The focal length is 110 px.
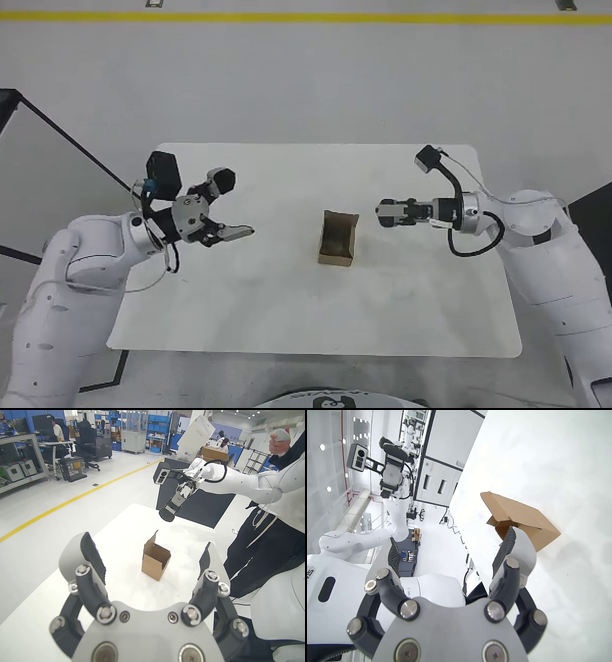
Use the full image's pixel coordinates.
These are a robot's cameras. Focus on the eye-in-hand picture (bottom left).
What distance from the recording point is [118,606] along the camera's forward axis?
0.06 meters

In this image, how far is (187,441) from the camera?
98.9 centimetres

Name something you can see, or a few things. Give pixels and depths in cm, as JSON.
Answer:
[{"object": "dark cabinet", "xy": [202, 510], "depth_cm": 123.2}]

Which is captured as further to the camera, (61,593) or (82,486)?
(82,486)

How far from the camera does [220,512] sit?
45.89 inches

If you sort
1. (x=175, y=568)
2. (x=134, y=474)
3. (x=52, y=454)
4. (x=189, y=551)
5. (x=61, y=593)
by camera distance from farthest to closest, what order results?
(x=134, y=474) → (x=52, y=454) → (x=189, y=551) → (x=175, y=568) → (x=61, y=593)

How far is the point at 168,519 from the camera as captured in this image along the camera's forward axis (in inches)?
15.93

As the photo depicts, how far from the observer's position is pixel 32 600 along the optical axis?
34.5cm

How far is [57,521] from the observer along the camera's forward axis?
1.55 meters

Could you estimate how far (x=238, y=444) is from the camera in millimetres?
4895

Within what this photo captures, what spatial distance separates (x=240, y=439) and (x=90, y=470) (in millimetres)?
6955

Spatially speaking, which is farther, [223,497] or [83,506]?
[83,506]

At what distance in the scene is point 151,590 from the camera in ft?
1.38

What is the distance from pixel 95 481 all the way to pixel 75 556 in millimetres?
3121

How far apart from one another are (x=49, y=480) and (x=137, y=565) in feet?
10.68

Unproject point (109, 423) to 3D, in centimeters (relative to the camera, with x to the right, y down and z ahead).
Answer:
(-185.2, -529.5, 492.5)

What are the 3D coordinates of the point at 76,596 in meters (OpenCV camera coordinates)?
(-0.050, 0.041, 0.077)

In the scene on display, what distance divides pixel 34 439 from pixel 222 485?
3.29 meters
